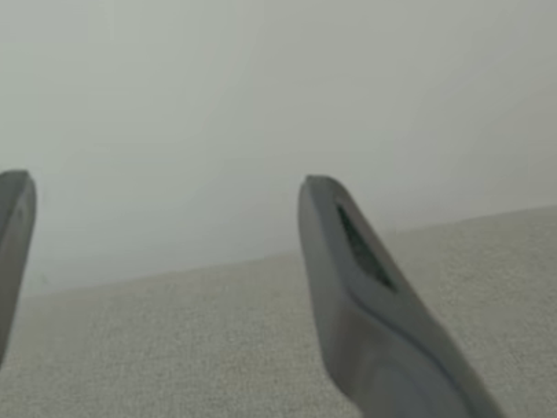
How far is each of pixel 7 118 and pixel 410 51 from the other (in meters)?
0.366

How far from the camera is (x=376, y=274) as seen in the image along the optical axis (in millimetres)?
91

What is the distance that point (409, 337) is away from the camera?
0.268 ft

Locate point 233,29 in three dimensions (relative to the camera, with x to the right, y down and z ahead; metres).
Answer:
(-0.040, -0.156, 0.574)

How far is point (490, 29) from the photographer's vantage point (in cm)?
59.6

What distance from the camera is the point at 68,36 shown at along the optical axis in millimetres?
563

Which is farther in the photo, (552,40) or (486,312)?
(552,40)

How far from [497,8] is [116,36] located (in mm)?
325

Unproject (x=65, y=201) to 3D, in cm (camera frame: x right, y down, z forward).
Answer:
(-20.5, -0.7, 62.9)

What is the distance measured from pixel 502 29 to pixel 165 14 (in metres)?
0.288

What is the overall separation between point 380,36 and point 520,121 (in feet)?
0.498

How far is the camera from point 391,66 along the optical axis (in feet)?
1.975

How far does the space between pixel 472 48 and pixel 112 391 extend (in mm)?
425

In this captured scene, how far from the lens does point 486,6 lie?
1.926 feet

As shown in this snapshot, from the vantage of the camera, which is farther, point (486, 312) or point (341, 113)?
point (341, 113)

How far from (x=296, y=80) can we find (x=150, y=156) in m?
0.150

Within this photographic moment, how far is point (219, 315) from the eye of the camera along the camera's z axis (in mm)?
408

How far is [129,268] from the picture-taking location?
2.181ft

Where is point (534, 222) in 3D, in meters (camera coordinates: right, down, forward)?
(0.169, 0.007, 0.486)

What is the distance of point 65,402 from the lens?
350 millimetres
